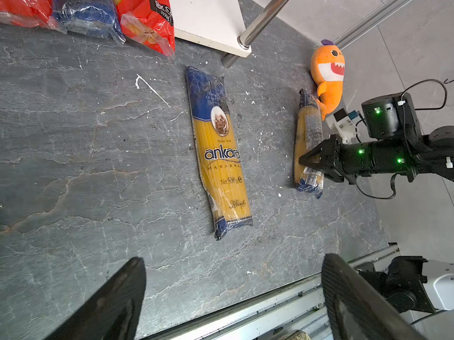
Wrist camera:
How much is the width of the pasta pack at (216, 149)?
0.072 m
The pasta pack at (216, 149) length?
0.261 m
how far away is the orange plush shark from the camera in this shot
0.689 m
